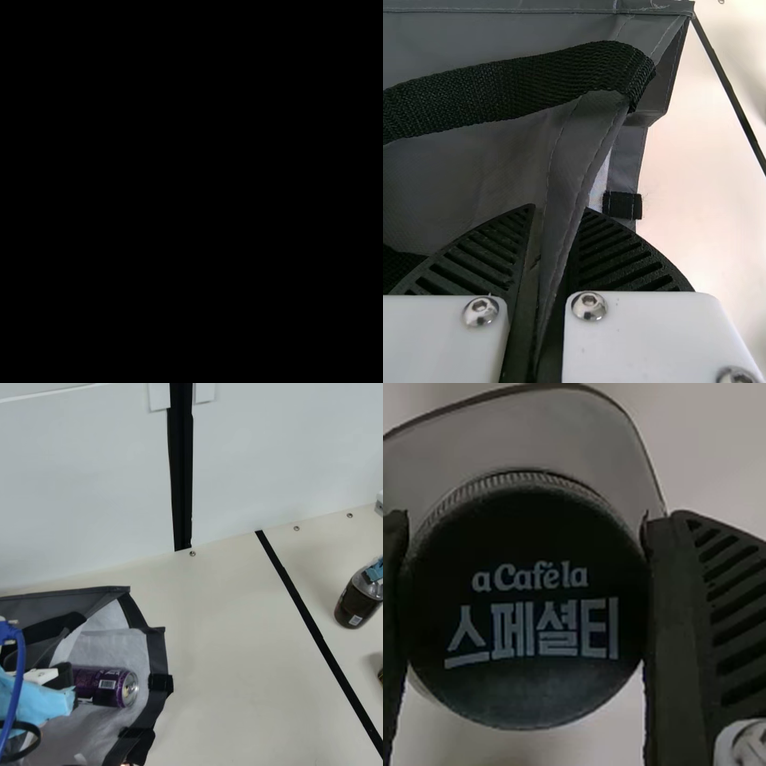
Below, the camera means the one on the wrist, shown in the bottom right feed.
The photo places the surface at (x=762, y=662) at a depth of 85 millimetres.
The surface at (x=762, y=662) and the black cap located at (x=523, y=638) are 39 millimetres apart.
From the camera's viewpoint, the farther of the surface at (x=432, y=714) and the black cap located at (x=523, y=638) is the surface at (x=432, y=714).
